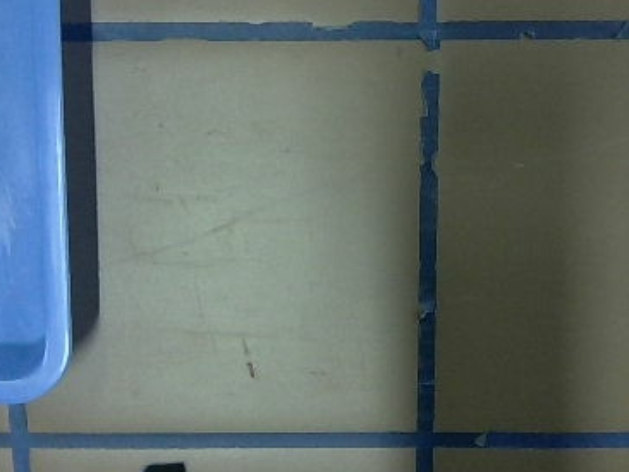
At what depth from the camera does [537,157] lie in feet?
1.422

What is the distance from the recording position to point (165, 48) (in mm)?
432

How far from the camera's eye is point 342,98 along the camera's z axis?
0.432 meters

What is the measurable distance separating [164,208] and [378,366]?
154 millimetres

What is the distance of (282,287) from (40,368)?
138mm

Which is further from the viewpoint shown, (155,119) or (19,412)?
(19,412)

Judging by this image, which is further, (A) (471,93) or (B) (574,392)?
(B) (574,392)

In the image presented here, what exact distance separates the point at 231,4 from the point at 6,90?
13.2cm

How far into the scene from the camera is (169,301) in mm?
468

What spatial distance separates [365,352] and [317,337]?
0.030 meters

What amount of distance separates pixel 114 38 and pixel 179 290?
14.6 centimetres

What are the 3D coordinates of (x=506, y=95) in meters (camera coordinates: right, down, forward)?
(0.105, -0.077, 0.426)

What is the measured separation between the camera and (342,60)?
1.401 feet

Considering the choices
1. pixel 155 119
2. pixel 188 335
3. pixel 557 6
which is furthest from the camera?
pixel 188 335

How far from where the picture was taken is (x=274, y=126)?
438mm

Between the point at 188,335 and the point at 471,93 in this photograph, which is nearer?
the point at 471,93

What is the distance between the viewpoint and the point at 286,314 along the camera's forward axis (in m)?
0.466

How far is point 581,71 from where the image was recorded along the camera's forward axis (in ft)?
1.378

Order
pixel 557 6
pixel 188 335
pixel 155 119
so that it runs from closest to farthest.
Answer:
1. pixel 557 6
2. pixel 155 119
3. pixel 188 335

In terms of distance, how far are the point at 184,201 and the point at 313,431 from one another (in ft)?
0.516

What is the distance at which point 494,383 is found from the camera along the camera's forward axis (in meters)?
0.468

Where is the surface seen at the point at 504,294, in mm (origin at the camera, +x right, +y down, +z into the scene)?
(109, 34, 454)

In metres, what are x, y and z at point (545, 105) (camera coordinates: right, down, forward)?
(0.127, -0.072, 0.426)
